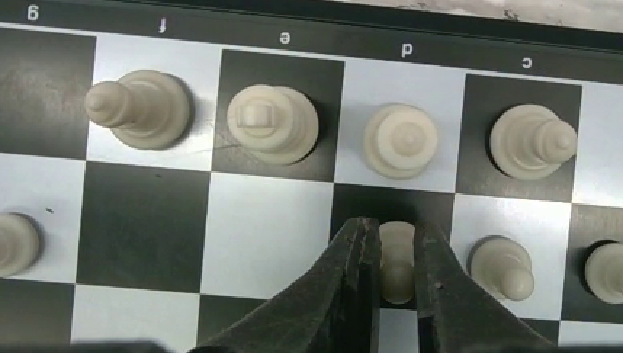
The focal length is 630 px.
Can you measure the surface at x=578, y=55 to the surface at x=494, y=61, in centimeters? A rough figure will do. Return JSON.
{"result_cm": 2}
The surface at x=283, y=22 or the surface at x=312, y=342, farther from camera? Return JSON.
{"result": "surface at x=283, y=22"}
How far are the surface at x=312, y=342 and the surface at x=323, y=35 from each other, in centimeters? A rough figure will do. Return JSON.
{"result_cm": 10}
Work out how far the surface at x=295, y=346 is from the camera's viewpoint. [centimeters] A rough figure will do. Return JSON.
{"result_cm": 8}
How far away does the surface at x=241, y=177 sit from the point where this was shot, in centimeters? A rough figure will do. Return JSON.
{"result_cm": 17}
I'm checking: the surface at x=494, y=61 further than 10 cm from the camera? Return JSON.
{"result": true}
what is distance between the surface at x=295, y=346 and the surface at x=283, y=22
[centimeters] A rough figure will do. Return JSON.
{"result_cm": 11}
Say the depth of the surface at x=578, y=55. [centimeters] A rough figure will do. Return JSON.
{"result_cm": 16}
